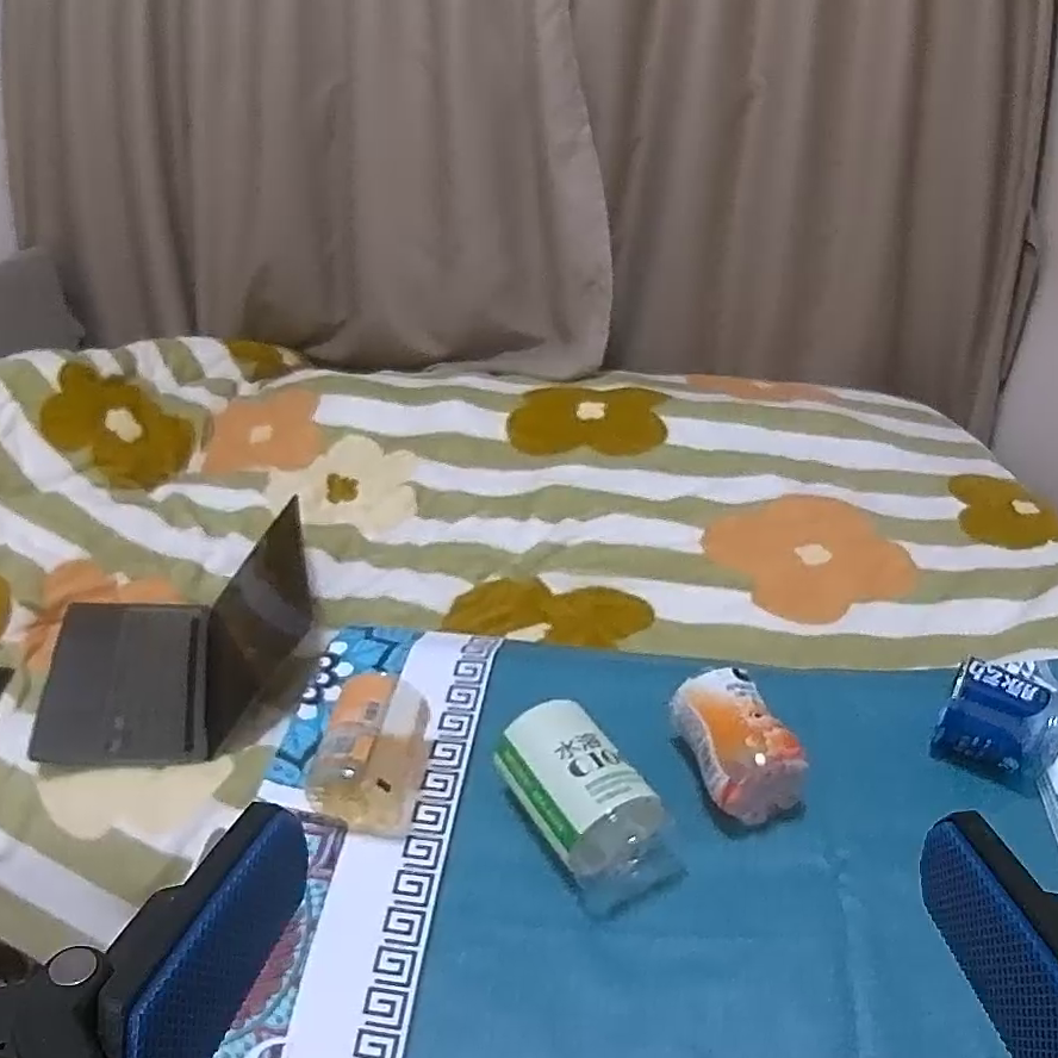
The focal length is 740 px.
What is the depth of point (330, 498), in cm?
102.8
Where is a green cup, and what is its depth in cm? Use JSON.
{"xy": [586, 788], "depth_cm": 37.1}
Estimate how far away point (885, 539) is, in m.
1.001
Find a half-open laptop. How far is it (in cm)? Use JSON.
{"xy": [184, 660], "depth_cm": 77.1}
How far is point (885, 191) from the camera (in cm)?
126.8
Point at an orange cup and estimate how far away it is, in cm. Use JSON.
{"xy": [738, 750], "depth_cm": 40.5}
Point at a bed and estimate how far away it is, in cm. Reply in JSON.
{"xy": [624, 493], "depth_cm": 105.0}
